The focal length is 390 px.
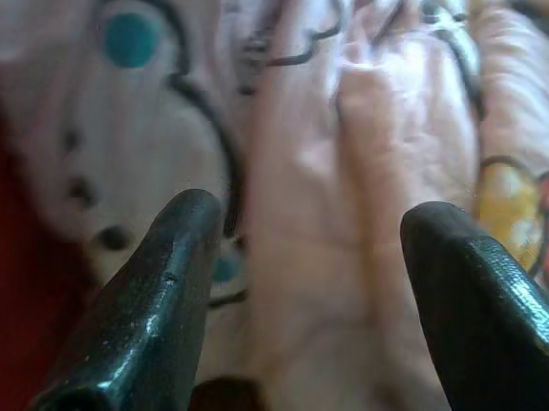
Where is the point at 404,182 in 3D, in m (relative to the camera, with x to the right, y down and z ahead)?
(0.062, -0.011, 0.183)

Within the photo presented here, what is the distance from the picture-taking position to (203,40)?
7.79 inches

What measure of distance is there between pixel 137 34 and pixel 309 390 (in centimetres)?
21.8

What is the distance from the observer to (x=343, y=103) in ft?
0.658

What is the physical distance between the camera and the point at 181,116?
0.665ft

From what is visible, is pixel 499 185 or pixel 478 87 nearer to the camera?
pixel 499 185

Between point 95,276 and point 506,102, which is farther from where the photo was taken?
point 95,276

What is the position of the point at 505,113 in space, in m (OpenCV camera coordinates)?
(0.120, -0.048, 0.195)

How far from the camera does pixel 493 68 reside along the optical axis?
0.697ft

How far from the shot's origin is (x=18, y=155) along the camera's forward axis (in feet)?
0.763

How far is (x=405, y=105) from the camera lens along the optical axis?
19.8 cm

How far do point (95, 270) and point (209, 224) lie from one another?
19.9cm

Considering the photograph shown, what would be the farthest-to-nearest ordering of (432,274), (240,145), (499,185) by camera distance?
1. (240,145)
2. (499,185)
3. (432,274)

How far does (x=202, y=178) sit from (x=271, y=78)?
0.065m

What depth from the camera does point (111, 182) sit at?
222 millimetres

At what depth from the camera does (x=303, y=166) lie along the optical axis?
194mm

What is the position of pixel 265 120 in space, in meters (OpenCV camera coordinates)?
(-0.005, -0.044, 0.198)

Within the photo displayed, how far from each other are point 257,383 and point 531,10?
0.295m

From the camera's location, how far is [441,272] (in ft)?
0.259

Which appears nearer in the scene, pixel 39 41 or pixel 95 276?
pixel 39 41

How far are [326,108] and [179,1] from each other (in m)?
0.092

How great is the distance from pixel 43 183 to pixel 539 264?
0.273m

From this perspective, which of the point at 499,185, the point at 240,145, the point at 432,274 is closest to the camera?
the point at 432,274
